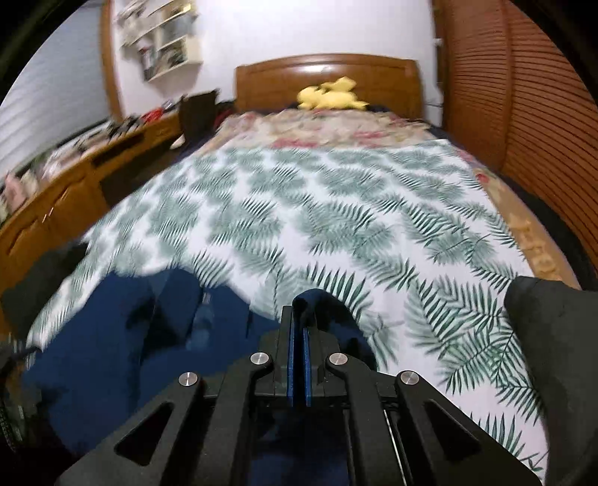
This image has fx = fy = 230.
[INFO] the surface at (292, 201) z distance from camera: 22 in
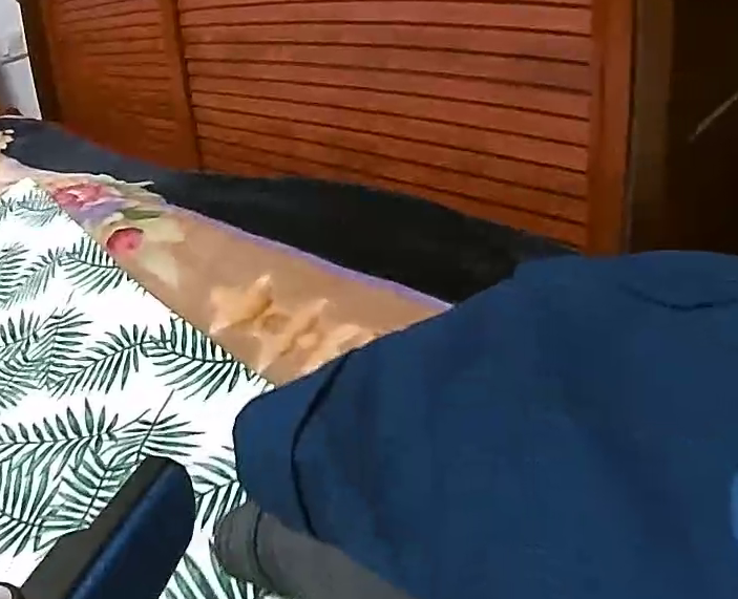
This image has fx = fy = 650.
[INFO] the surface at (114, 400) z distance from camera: 19 in
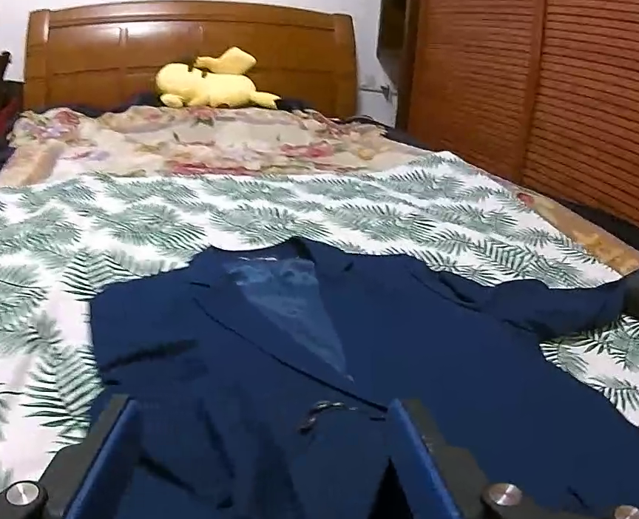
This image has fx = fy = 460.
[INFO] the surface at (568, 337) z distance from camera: 20 in
